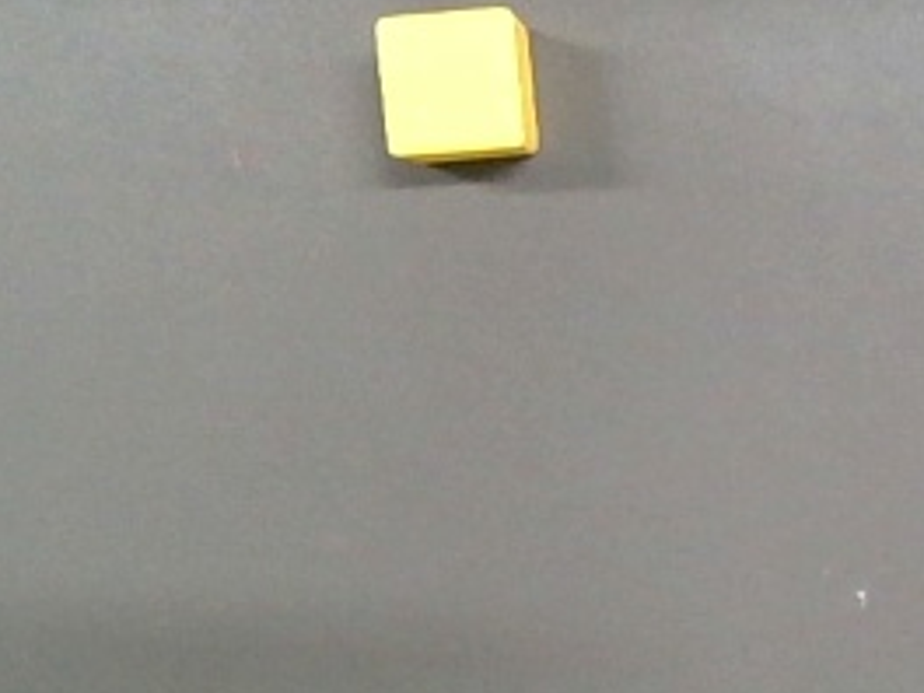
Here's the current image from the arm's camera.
Prompt: Let me know the depth of the yellow block. Reply in plain English.
Response: 19.1 inches, roughly.

Prompt: The yellow block less wide than 1.4 inches? Write 1 for yes and 0 for no.
Response: 0

